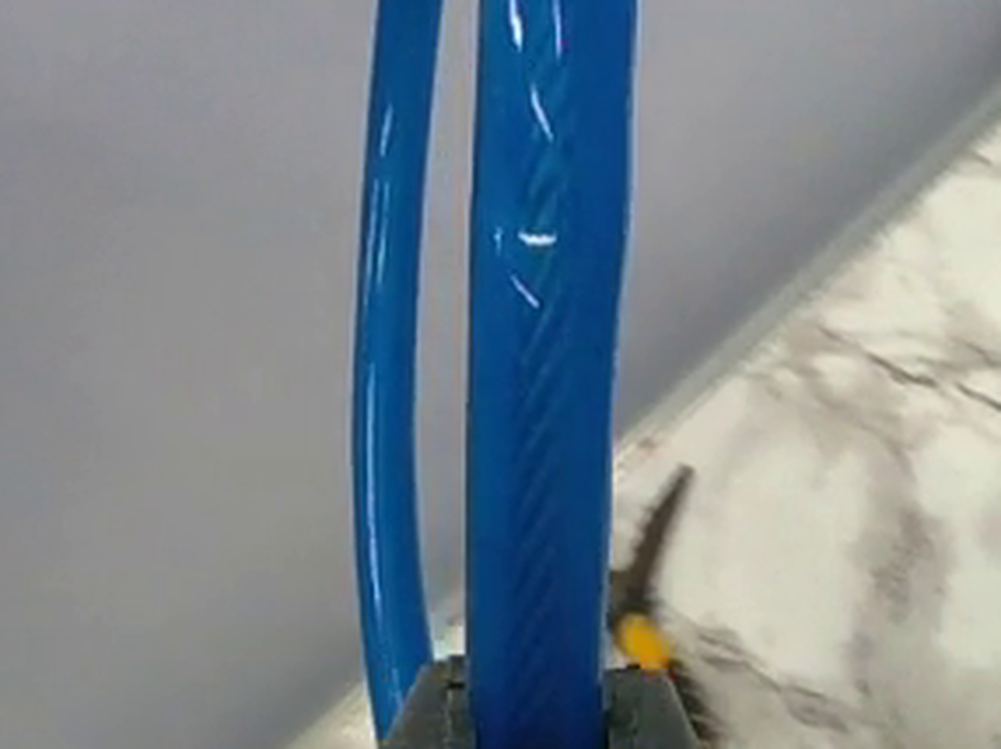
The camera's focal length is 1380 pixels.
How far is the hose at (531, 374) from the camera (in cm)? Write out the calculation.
True size ~ 1.1 cm
Opposite edges: (469, 372), (609, 377)
Apparent size = sqrt((609 - 469)**2 + (377 - 372)**2) = 140 px
Depth = focal length * true size / apparent size = 1380 * 1.1 / 140 = 10.8 cm
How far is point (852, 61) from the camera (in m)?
0.572
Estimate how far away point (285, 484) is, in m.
0.543
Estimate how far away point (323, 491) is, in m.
0.551
